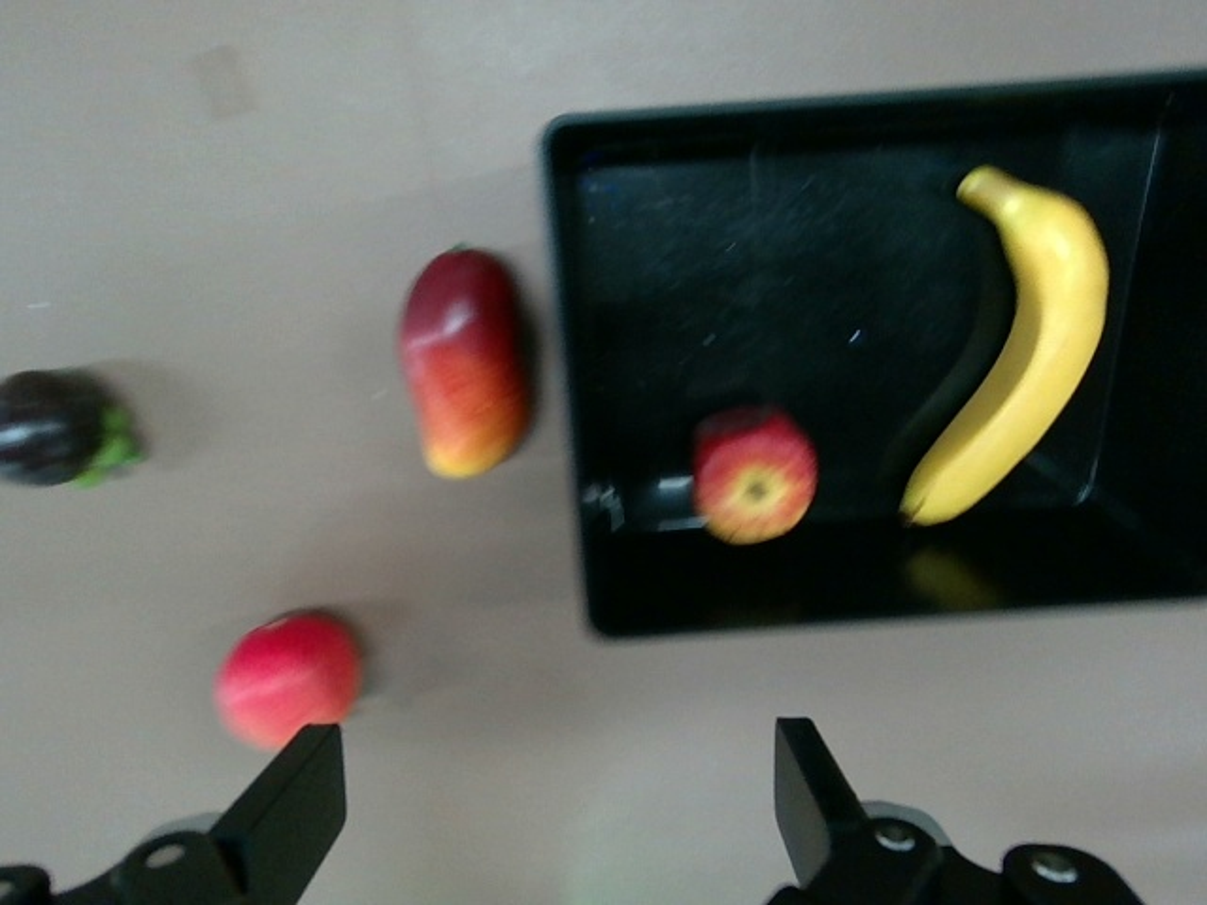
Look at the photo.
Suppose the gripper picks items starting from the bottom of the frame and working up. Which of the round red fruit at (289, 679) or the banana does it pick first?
the round red fruit
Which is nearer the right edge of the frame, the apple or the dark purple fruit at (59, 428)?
the apple
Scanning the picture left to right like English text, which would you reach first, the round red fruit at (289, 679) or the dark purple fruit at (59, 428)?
the dark purple fruit
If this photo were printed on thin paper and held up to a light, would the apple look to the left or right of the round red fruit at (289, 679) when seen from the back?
left
